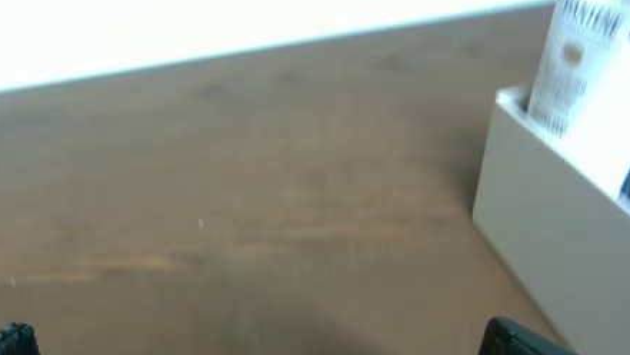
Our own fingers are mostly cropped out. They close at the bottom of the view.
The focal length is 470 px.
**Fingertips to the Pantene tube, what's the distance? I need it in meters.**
About 0.191 m straight-line.

